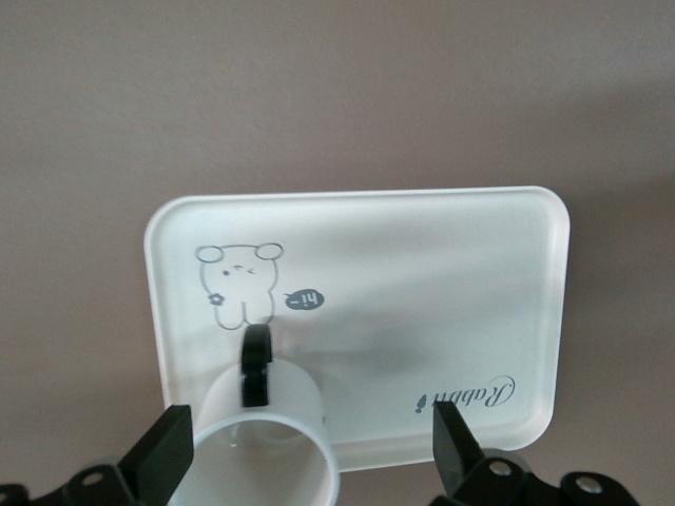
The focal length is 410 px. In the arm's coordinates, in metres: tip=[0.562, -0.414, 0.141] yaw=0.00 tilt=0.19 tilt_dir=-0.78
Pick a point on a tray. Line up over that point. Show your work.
Tray: pixel (411, 297)
Going straight down, the gripper lands at: (300, 299)
Offset right in the picture ≈ 0.085 m
Offset up in the picture ≈ -0.004 m
Picture right, in the arm's axes = (cos(yaw), sin(yaw)) = (cos(0.00), sin(0.00)) = (1.000, 0.000)
Picture up, in the arm's axes = (-sin(yaw), cos(yaw)) = (0.000, 1.000)
Move = offset right × picture right + offset up × picture up = 0.085 × (1.000, 0.000) + (-0.004) × (0.000, 1.000) = (0.085, -0.004) m
Goal = tip + move = (0.562, -0.414) + (0.085, -0.004) = (0.647, -0.418) m
Distance to move = √(0.085² + (-0.004)²) = 0.085 m
Lined up before moving (within 0.02 m)? 0.085 ≥ 0.02, so no
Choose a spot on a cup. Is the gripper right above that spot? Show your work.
Cup: pixel (264, 453)
Going straight down, the gripper lands at: (300, 299)
Offset right in the picture ≈ -0.034 m
Offset up in the picture ≈ -0.121 m
Picture right, in the arm's axes = (cos(yaw), sin(yaw)) = (cos(0.00), sin(0.00)) = (1.000, 0.000)
Picture up, in the arm's axes = (-sin(yaw), cos(yaw)) = (0.000, 1.000)
Move = offset right × picture right + offset up × picture up = -0.034 × (1.000, 0.000) + (-0.121) × (0.000, 1.000) = (-0.034, -0.121) m
Goal = tip + move = (0.562, -0.414) + (-0.034, -0.121) = (0.528, -0.535) m
Distance to move = √((-0.034)² + (-0.121)²) = 0.126 m
Lined up (within 0.02 m)? 0.126 ≥ 0.02, so no
